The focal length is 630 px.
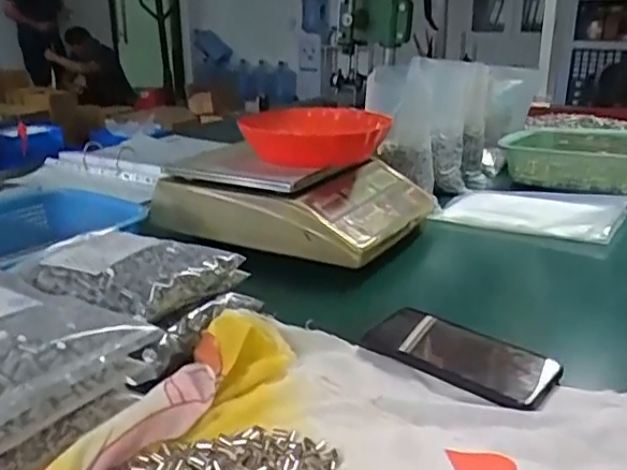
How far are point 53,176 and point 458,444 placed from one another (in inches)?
36.68

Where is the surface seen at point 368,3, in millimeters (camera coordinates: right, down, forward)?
(128, -534, 1455)

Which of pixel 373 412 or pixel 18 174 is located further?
pixel 18 174

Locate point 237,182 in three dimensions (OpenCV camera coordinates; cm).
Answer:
(-9.3, -6.4, 77.5)

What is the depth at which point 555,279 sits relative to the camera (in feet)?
2.984

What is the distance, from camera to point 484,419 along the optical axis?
1.564ft

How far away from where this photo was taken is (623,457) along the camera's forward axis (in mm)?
434

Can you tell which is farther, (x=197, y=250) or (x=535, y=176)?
(x=535, y=176)

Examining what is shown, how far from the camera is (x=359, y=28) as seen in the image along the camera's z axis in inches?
60.72

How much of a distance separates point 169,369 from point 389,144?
56.4 cm

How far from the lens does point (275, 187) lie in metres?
0.748

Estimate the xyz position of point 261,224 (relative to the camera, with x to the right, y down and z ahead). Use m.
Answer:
(-0.064, -0.013, 0.779)

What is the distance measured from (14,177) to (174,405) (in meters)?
0.870

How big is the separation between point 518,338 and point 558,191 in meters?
0.245

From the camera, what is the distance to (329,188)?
805mm

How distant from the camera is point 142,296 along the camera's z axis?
48.8 cm

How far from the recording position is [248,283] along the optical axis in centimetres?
83.8

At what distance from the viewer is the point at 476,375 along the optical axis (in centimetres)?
52.0

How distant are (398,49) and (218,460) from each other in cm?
139.7

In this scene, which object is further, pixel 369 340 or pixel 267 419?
pixel 369 340

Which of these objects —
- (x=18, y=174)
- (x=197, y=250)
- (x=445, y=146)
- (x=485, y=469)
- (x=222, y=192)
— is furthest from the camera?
(x=18, y=174)

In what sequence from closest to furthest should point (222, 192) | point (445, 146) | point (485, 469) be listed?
point (485, 469) < point (222, 192) < point (445, 146)

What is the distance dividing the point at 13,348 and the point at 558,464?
0.362 metres
